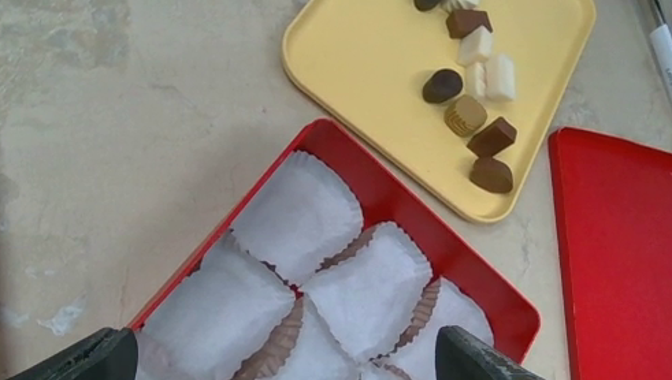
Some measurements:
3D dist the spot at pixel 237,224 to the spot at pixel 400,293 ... 12 cm.
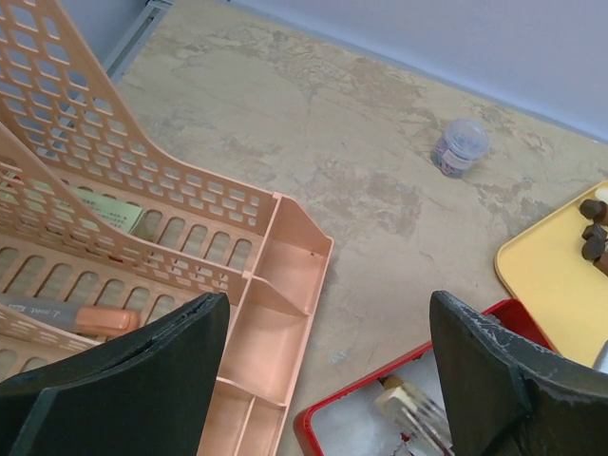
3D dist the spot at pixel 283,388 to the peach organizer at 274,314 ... 7 cm.
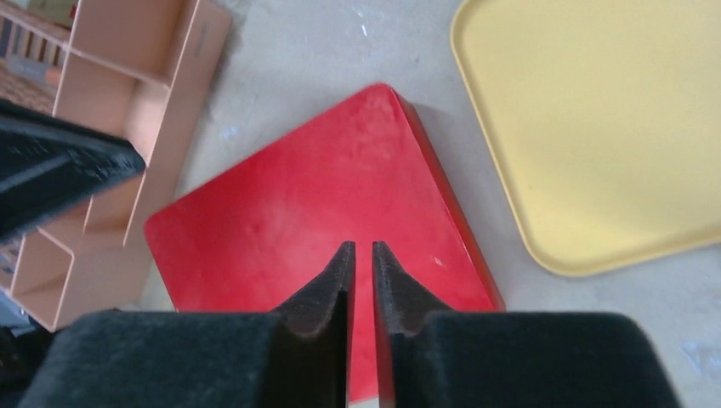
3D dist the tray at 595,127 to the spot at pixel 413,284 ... 24 cm.
